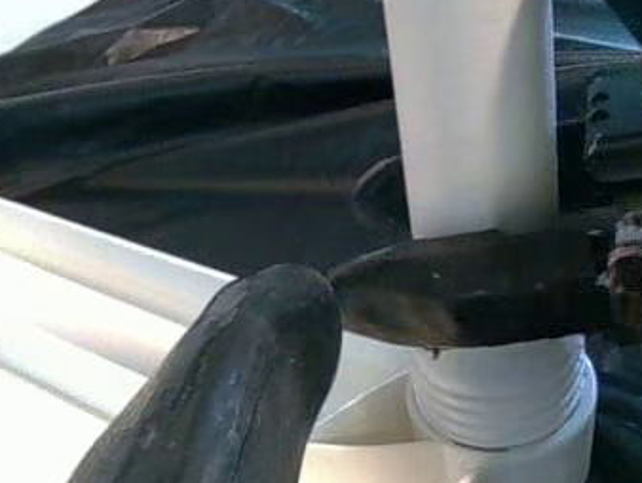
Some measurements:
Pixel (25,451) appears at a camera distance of 27.1 cm.
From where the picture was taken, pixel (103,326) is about 29.7 cm away.
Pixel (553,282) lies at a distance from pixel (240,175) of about 23.7 cm.
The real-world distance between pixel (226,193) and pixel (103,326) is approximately 10.1 cm.
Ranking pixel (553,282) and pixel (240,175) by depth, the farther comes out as pixel (240,175).
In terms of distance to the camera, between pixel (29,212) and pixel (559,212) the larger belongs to pixel (29,212).
